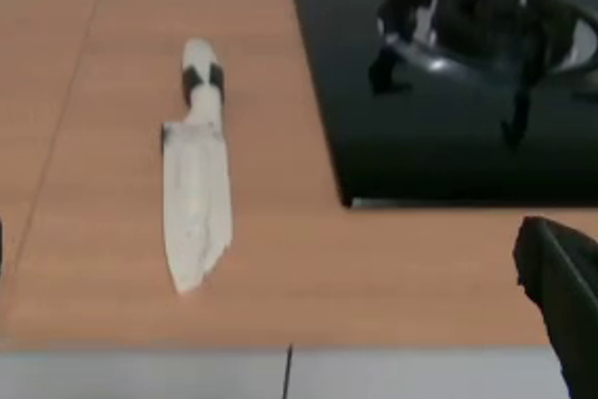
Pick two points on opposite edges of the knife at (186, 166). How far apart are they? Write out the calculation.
Physical size ≈ 4.1 cm
Edge pixels: (163, 167), (228, 165)
Apparent size = √((228 - 163)² + (167 - 165)²) = 65 px
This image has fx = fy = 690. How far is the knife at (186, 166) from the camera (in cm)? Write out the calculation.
Depth = focal length × physical size / apparent size = 690 × 4.1 / 65 = 43.5 cm
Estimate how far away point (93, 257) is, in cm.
38.8
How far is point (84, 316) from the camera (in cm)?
35.9
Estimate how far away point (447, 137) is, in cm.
47.4
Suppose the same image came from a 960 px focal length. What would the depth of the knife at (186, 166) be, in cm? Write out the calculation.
Depth = focal length × physical size / apparent size = 960 × 4.1 / 65 = 60.6 cm
